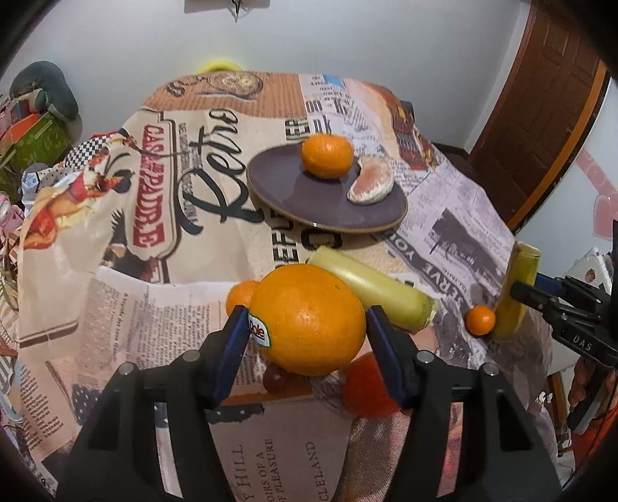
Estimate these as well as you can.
farther from viewpoint the dark plate seen at 294,193 vs the small mandarin seen at 480,319	The dark plate.
greater camera distance (the printed newspaper-pattern cloth seen at 155,216, the peeled citrus segment seen at 371,180)	The peeled citrus segment.
est. distance the spot at 335,163 to the dark plate seen at 294,193	6.2 cm.
the spot at 445,142 range from camera	170.5 cm.
shallower of the red tomato seen at 367,386 and the large orange seen at 309,319	The large orange.
the dark grape seen at 275,379 distance from viewpoint	13.8 cm.
